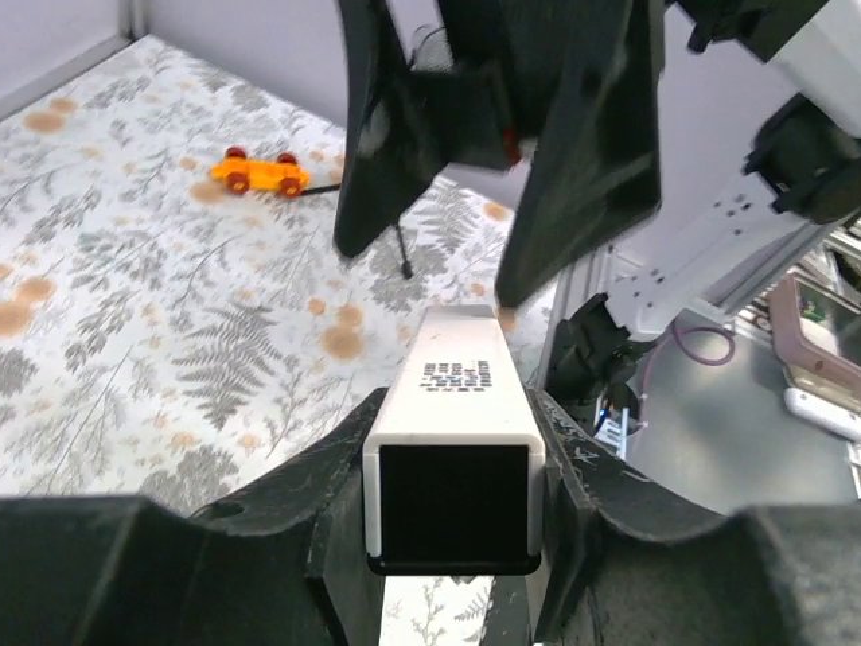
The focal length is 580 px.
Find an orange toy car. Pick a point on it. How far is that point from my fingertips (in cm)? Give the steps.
Where the fingertips would meet: pixel (465, 402), depth ≈ 14.9 cm
Orange toy car: pixel (246, 174), depth ≈ 72.5 cm
Ahead = object depth − fingertip depth = 72.5 − 14.9 = 57.6 cm
Right of the fingertips ≈ -28.3 cm
Down from the fingertips ≈ -21.3 cm
Distance = √(ahead² + right² + down²) = √(57.6² + (-28.3)² + (-21.3)²) = 67.6 cm
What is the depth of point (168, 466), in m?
0.51
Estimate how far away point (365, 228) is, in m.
0.26
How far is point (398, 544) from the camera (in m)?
0.09
